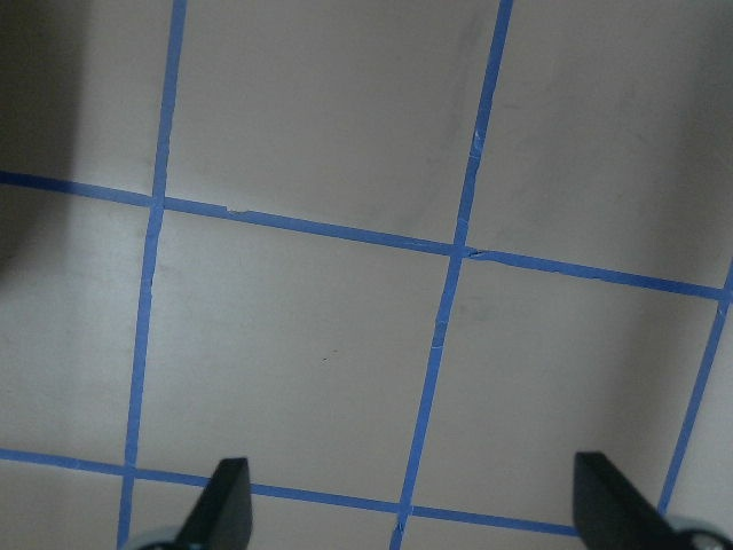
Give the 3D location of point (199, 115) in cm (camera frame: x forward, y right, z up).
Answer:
(42.3, -13.9, 12.5)

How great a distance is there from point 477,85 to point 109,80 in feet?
0.96

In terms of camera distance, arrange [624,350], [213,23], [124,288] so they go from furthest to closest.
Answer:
[624,350] → [124,288] → [213,23]

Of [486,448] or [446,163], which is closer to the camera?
[446,163]

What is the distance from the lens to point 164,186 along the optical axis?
432mm

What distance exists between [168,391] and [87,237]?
0.15 m

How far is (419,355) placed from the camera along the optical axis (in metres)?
0.47

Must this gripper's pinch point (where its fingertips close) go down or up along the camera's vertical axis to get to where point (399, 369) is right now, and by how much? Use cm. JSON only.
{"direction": "down", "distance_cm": 2.7}

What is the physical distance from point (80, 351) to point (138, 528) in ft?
0.58

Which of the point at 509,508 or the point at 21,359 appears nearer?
the point at 21,359

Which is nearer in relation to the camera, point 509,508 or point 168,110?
point 168,110

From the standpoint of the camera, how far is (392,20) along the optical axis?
41.7 cm

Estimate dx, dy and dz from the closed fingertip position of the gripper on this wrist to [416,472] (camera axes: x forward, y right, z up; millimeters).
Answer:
(328, 29, -126)

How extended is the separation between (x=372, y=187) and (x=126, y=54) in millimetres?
219

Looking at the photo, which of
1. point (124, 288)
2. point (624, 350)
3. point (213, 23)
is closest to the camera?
point (213, 23)

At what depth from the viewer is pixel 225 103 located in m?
0.42

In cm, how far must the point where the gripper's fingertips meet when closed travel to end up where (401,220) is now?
30.4

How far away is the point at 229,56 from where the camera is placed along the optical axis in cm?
41.6

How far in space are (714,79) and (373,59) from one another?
28.3 centimetres

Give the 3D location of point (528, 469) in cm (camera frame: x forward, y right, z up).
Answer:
(49.2, 14.4, -18.4)

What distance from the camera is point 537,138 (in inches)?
17.26

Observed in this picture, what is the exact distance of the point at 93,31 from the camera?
1.339 feet

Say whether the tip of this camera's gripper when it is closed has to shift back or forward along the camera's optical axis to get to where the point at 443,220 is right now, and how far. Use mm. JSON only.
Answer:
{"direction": "forward", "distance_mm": 288}

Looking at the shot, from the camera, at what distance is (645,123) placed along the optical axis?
0.44 metres

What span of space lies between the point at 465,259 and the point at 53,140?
13.77 inches

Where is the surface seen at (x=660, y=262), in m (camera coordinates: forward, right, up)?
(0.462, 0.251, 0.007)

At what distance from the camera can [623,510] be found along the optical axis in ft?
0.38
